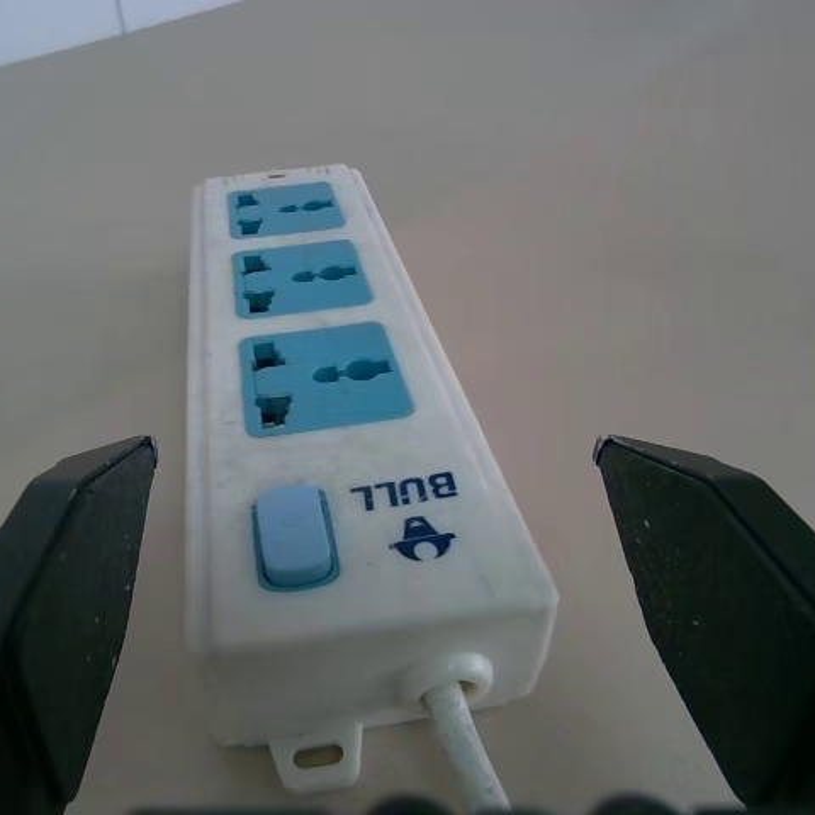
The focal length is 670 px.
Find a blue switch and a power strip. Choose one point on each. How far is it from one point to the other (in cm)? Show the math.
Blue switch: pixel (291, 518), depth ≈ 10.2 cm
Power strip: pixel (367, 573), depth ≈ 9.7 cm
Offset across the image ≈ 1.3 cm
Depth offset = 10.2 − 9.7 = 0.5 cm
Straight-line distance = √(offset across the image² + depth offset²) = √(1.3² + 0.5²) = 1.4 cm
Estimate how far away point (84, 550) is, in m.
0.07
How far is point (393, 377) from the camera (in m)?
0.13
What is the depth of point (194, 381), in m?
0.13
